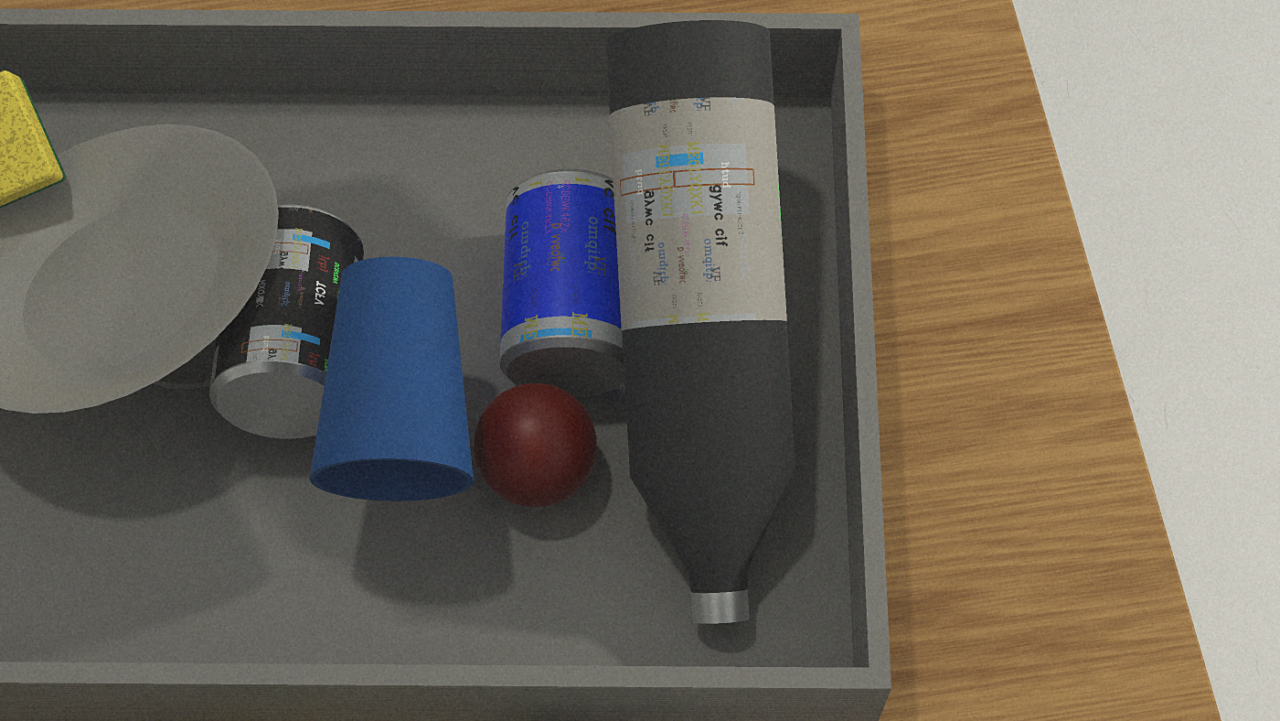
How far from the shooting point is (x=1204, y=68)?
208.1 centimetres

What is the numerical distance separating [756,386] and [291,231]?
0.27 meters

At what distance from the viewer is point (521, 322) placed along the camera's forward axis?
42.48 inches

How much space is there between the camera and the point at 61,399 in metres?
1.04

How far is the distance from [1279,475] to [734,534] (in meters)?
1.01

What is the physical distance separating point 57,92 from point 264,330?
27.7 cm

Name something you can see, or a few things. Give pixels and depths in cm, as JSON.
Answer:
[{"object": "bottle", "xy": [702, 294], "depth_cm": 102.3}, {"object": "can", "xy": [561, 284], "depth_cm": 107.9}]

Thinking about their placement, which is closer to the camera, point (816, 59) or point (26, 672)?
point (26, 672)

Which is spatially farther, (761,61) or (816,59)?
(816,59)

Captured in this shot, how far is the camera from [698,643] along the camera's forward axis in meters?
1.07

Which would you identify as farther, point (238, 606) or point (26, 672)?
point (238, 606)

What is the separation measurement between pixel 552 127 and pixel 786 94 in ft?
0.47

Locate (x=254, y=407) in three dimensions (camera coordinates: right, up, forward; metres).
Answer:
(-0.205, -0.025, 1.064)

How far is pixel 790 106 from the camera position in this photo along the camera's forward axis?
121.4 cm

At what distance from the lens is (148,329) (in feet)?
3.52

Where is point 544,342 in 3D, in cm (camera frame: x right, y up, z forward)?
(-5.1, 1.0, 106.8)

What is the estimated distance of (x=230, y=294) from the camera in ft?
3.48

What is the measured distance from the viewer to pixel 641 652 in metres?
1.07
